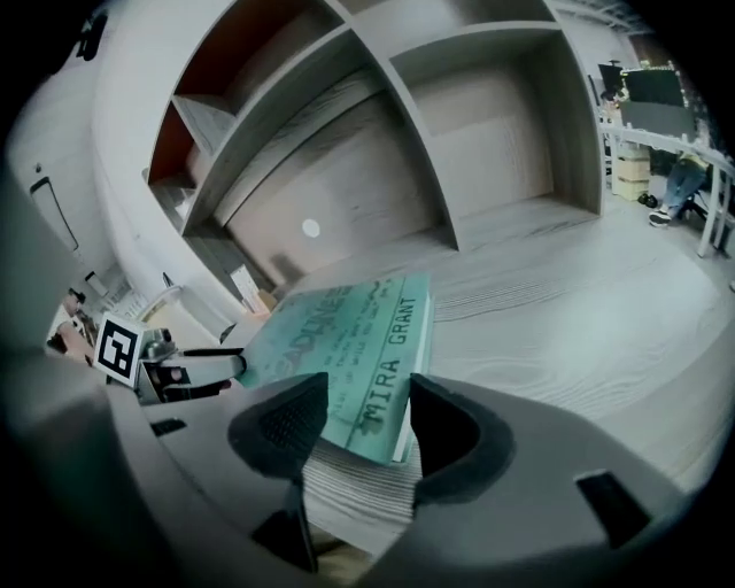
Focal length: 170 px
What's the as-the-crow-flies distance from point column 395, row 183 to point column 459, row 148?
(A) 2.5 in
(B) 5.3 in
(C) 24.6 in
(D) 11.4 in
B
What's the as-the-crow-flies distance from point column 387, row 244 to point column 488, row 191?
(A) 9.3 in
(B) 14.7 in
A
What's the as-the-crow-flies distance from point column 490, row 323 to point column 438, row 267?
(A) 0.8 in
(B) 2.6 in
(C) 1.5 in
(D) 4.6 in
D
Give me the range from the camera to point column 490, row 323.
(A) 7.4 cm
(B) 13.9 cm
B
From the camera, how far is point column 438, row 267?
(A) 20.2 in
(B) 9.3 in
B
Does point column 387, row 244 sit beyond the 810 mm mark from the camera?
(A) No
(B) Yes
A
